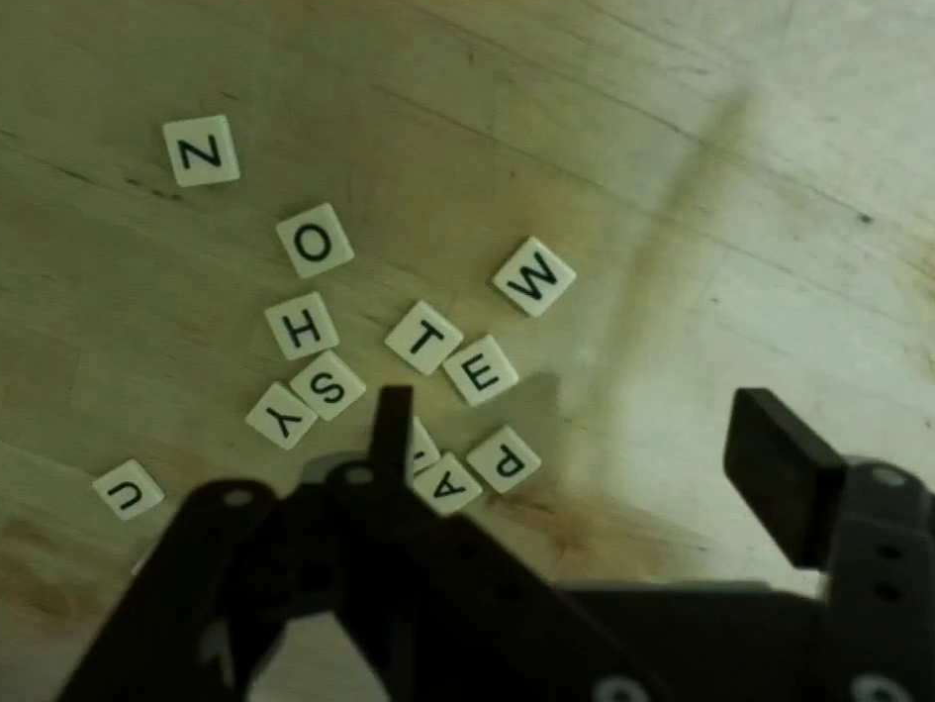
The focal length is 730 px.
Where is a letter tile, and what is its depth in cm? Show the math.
Location: (423, 337)
Edges: (402, 319), (446, 358)
Span in pixels = sqrt((446 - 402)^2 + (358 - 319)^2) = 59 px
Physical span ≈ 1.9 cm
Depth = focal length * physical span / span in pixels = 730 * 1.9 / 59 = 23.5 cm
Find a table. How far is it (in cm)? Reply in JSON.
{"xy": [44, 286], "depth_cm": 23.7}
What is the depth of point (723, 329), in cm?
22.8
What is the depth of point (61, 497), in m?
0.267
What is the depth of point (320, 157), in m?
0.216
